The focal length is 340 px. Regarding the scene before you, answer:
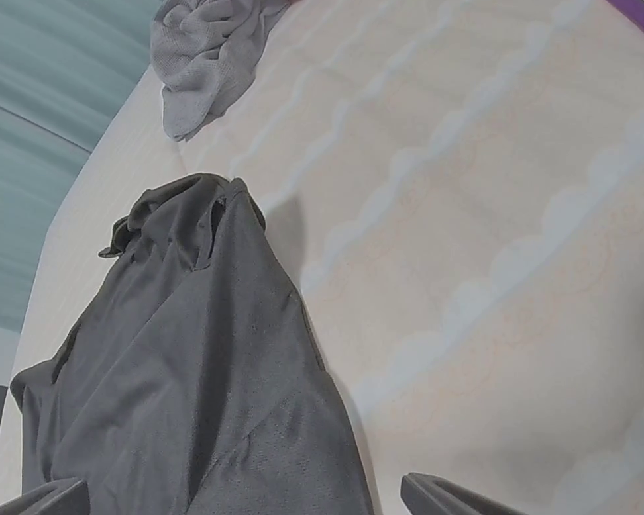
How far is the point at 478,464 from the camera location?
0.10m

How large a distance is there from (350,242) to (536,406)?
0.12 m

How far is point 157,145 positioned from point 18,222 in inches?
67.44

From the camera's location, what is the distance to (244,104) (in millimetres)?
346

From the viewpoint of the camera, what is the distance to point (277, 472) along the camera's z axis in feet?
0.45

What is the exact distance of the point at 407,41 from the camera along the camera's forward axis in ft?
0.76

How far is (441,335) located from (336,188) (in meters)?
0.11

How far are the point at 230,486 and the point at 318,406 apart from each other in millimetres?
66

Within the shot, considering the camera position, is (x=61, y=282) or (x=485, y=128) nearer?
(x=485, y=128)

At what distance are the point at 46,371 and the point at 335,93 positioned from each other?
1.786 ft

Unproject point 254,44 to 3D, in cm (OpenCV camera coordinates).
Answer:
(-6.9, -26.1, 38.6)

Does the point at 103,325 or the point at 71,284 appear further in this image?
the point at 71,284

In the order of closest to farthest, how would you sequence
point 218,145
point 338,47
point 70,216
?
point 338,47
point 218,145
point 70,216

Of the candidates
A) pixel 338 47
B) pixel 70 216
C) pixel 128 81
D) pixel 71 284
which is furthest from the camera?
pixel 128 81

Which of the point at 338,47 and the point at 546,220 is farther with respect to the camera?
the point at 338,47

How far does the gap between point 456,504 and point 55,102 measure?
1839 millimetres

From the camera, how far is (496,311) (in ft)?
0.42

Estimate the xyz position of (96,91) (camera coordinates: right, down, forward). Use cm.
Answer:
(-96.0, -79.5, 127.5)

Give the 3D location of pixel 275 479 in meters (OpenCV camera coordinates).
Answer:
(-0.017, 0.100, 0.135)

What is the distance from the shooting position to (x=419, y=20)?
232mm

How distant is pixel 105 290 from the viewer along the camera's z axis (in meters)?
0.38

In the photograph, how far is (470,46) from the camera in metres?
0.19

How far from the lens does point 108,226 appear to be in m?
0.51
